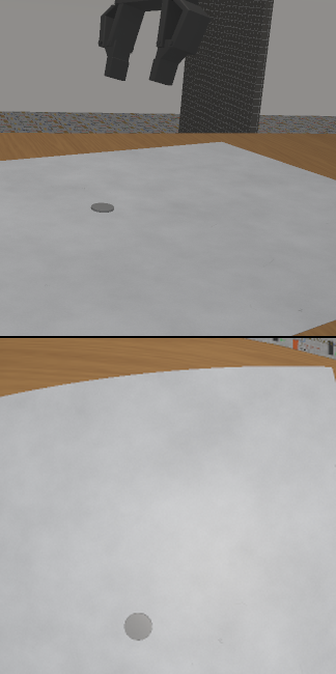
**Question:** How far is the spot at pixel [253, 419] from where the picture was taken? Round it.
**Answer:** Approximately 11 in

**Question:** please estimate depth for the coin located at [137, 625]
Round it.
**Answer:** Approximately 10 in

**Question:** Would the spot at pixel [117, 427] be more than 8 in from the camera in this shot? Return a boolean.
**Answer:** True

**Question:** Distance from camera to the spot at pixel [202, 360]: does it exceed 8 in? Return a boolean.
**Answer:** True

